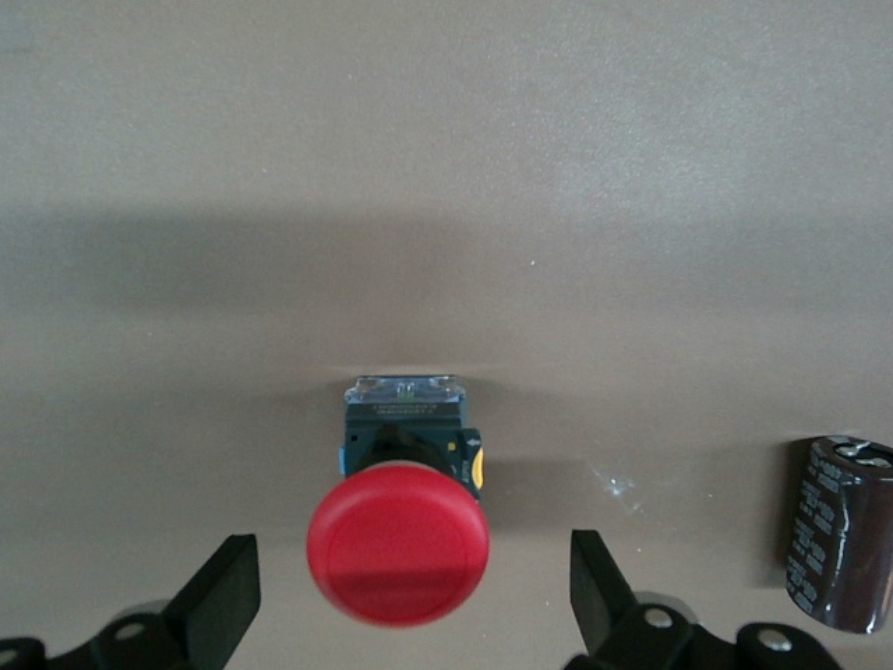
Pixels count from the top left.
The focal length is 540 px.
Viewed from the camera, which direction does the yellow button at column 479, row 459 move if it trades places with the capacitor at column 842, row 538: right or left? right
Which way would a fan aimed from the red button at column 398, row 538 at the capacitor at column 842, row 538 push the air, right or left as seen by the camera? right
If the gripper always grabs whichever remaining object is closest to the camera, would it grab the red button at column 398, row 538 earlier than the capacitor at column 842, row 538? yes
